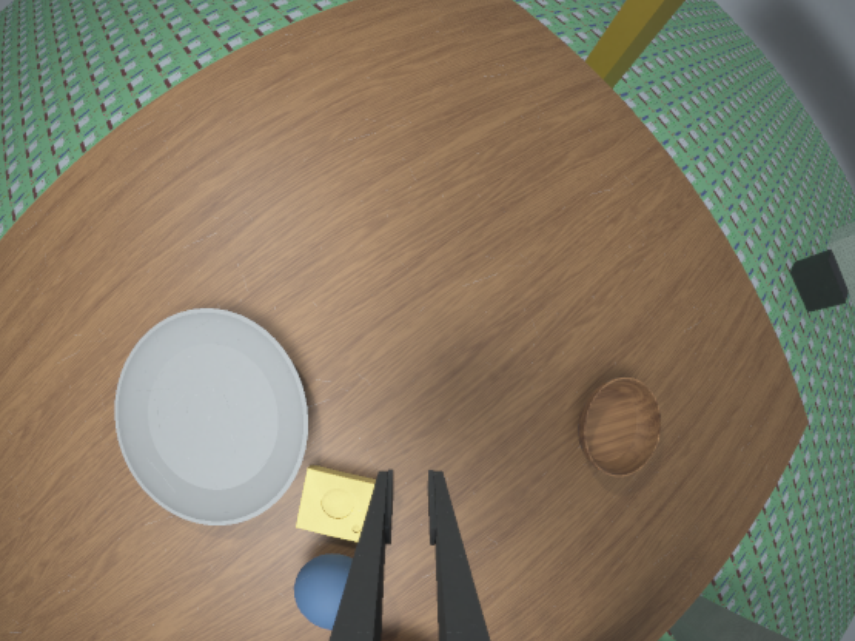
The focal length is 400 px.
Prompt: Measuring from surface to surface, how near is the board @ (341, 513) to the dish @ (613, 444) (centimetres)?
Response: 17 cm.

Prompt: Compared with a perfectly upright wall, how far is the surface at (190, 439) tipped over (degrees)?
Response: 90°.

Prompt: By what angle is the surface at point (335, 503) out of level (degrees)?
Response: 0°.

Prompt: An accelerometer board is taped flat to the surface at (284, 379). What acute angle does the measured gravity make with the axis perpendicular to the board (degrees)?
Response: 34°.

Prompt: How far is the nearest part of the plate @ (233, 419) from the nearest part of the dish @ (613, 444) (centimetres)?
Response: 23 cm.

